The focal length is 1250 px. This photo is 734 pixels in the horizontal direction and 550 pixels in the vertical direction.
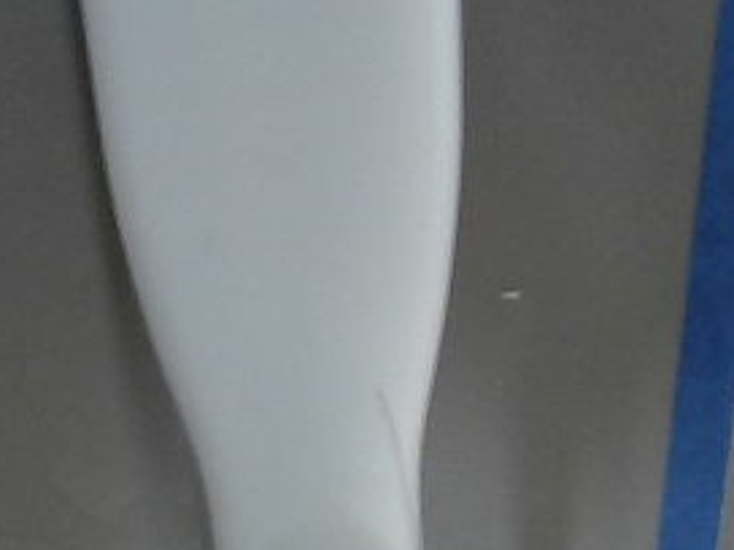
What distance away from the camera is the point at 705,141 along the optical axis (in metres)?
0.194

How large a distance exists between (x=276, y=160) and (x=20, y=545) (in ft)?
0.248

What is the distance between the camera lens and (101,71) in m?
0.169

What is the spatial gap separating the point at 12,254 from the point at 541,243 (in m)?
0.079

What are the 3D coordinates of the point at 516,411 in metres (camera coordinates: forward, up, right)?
(0.198, -0.021, 0.023)

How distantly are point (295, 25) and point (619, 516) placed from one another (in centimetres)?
9.6

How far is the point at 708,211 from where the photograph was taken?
0.645 feet

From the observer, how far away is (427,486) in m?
0.198

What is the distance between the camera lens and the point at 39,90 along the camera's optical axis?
177 millimetres

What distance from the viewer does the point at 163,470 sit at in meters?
0.191

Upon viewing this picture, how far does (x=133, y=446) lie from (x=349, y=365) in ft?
0.134

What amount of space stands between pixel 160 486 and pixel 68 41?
0.068 m

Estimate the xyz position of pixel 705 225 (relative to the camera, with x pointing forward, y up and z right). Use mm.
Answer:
(197, 7, 51)

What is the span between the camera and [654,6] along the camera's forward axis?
0.189m

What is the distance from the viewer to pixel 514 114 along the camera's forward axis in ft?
0.619

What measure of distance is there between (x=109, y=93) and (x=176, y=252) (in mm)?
23

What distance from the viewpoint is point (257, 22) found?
162mm

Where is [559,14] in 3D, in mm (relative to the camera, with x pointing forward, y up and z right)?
(187, 37, 27)
